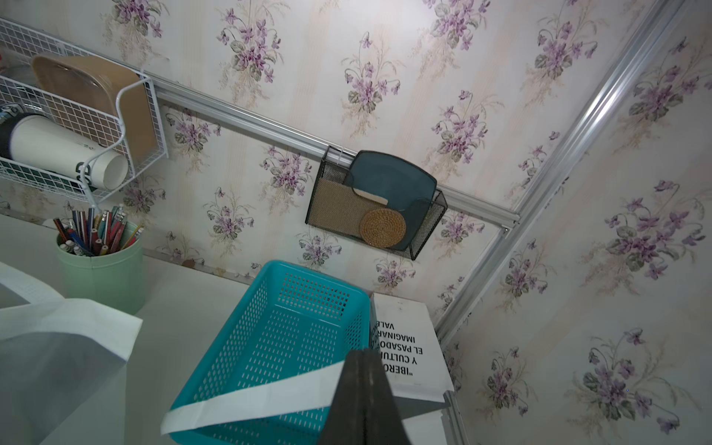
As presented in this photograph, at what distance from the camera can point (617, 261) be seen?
0.416 meters

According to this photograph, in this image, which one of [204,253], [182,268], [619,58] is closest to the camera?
[619,58]

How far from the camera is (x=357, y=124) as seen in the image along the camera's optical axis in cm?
53.9

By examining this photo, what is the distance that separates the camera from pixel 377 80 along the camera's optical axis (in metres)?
0.503

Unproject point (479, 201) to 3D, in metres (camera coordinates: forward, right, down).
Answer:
(0.580, 0.281, -0.042)

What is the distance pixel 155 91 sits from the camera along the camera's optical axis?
1.501 feet

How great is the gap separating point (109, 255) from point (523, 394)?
788 mm

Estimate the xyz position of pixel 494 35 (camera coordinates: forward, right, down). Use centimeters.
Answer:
(46.9, 25.5, -32.6)

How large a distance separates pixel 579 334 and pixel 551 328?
49 mm

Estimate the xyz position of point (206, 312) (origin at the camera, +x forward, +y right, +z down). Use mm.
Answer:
(550, -336, 189)

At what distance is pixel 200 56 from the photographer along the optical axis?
19.04 inches

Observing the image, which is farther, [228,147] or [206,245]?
[206,245]

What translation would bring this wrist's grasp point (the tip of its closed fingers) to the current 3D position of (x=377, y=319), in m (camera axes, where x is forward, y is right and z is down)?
(0.502, 0.045, 0.169)

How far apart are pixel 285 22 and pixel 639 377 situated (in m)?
0.774

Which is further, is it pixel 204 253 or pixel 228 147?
pixel 204 253

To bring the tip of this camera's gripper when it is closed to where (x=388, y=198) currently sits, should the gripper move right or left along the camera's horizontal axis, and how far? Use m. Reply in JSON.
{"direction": "right", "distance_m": 0.060}

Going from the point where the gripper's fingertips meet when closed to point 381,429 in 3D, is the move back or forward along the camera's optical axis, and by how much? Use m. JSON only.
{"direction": "back", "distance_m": 0.036}

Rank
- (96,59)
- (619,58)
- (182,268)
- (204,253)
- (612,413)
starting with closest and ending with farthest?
(612,413)
(96,59)
(619,58)
(182,268)
(204,253)

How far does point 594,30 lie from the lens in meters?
0.466

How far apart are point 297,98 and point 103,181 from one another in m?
0.358

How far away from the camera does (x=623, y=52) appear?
0.470 meters

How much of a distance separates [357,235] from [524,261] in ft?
1.308

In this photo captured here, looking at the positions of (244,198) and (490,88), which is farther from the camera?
(244,198)

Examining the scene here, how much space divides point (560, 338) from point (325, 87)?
64.1 centimetres

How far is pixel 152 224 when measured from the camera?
63.1cm

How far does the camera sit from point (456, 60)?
0.487 meters

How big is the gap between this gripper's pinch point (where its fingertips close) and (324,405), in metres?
0.031
